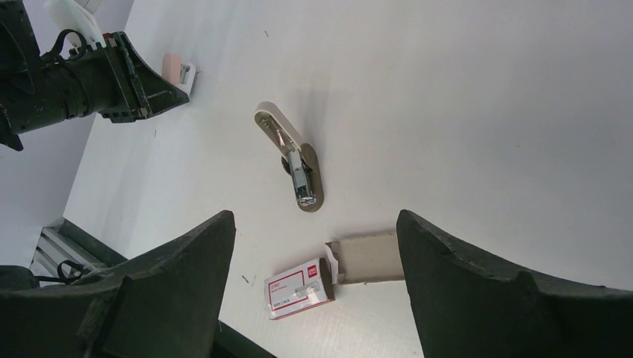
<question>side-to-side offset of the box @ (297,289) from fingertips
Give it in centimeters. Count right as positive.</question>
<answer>-1.8</answer>
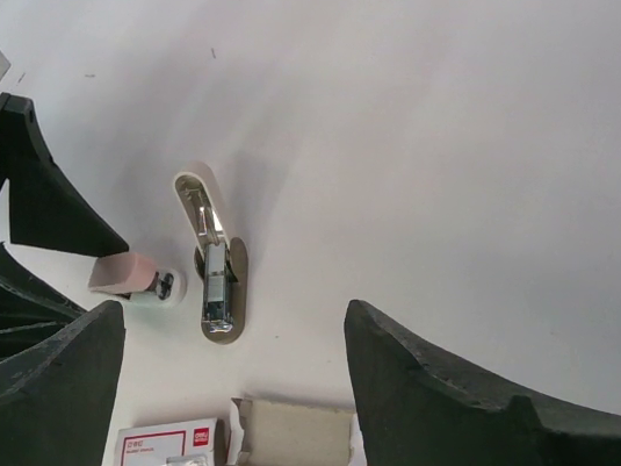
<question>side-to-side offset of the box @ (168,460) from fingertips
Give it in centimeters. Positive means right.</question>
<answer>-3.9</answer>
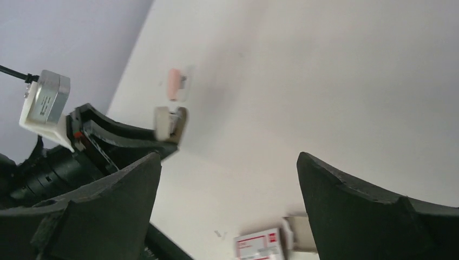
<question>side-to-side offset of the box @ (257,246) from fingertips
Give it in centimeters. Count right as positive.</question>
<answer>+3.4</answer>
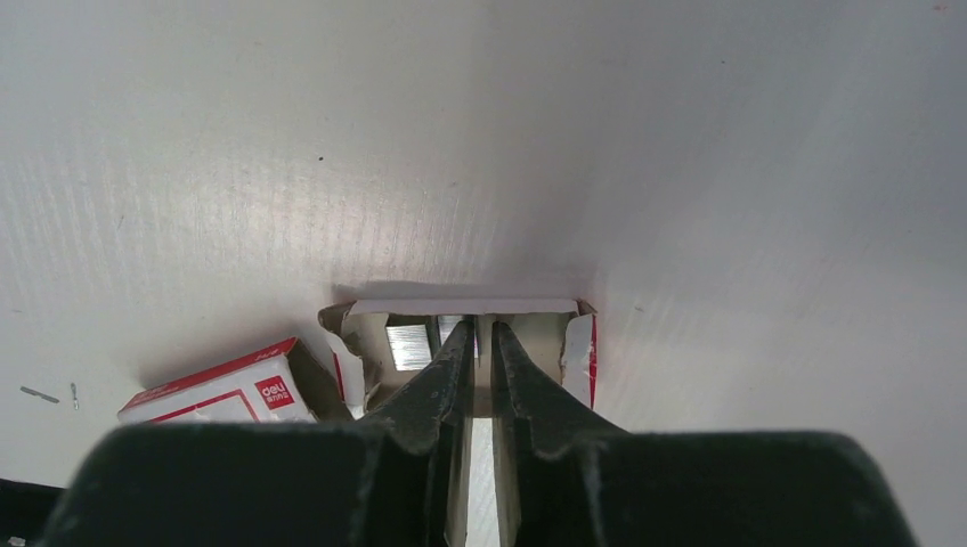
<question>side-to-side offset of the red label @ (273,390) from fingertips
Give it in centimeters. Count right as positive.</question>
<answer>-6.3</answer>
